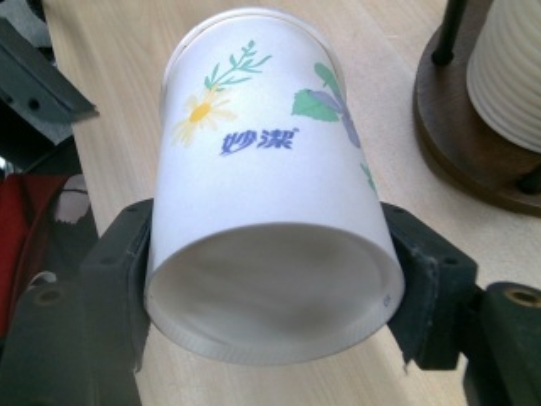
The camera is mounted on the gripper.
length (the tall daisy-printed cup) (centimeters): 9
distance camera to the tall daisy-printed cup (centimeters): 7
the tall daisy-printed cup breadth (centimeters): 4
